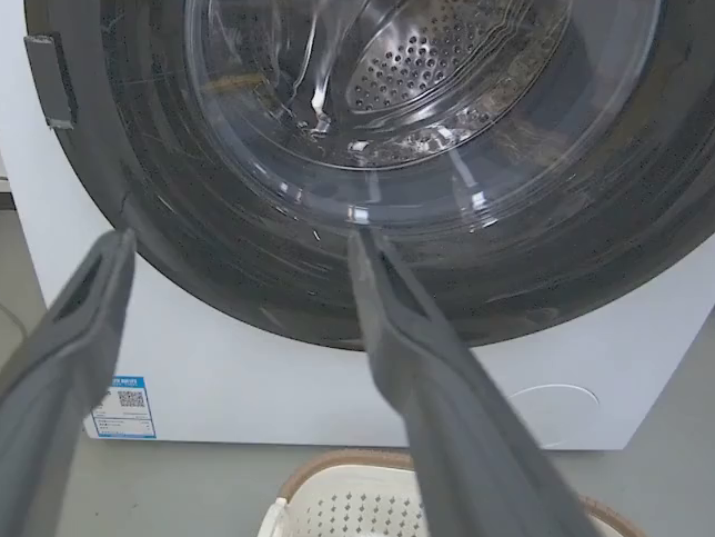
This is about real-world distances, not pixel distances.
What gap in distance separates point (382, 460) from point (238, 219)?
0.792 ft

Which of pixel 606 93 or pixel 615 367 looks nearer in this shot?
pixel 606 93

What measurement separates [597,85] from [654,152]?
62mm

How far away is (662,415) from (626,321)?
0.286 m

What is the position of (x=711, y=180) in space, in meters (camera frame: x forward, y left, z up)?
(0.393, -0.231, 0.059)

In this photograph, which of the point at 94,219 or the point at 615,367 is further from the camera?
the point at 615,367

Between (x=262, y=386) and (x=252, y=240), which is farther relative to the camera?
(x=262, y=386)

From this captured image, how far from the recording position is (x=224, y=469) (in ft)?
2.022

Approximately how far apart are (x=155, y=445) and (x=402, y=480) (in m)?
0.304

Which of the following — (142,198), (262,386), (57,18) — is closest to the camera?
(57,18)

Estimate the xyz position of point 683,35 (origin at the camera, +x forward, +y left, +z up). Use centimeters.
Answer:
(35.1, -19.8, 14.3)

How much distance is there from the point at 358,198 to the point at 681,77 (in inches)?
9.04

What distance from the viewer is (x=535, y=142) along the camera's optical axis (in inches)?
17.29

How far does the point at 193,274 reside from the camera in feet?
1.347

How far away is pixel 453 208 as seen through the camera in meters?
0.451

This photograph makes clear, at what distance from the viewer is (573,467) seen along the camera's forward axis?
67.4 centimetres

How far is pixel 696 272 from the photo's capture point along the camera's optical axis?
19.92 inches

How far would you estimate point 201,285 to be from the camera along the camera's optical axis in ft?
1.369

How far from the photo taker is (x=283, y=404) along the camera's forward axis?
0.575 meters

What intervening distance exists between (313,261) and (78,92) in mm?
210

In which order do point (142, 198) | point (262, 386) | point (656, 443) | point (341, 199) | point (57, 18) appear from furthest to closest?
point (656, 443), point (262, 386), point (341, 199), point (142, 198), point (57, 18)

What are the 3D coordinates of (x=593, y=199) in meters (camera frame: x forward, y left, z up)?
(0.411, -0.163, 0.049)

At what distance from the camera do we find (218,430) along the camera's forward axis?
596mm
